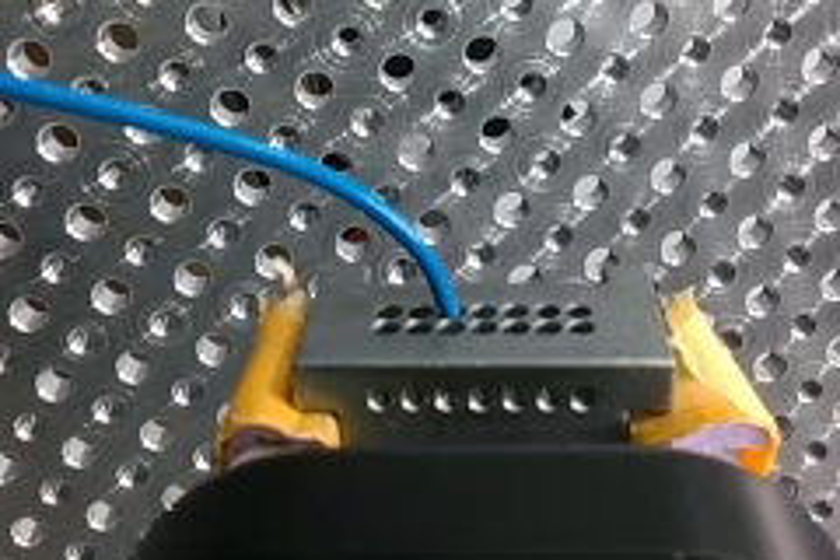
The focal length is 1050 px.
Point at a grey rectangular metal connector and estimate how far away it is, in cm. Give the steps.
Pixel: (537, 372)
Edges: (299, 362), (670, 362)
Size in pixels = 670 - 299 = 371 px
Real size: about 3.9 cm
Distance from the camera = focal length * real size / size in pixels = 1050 * 3.9 / 371 = 11.0 cm
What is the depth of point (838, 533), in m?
0.30
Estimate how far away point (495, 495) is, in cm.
8.3
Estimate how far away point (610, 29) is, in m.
0.25
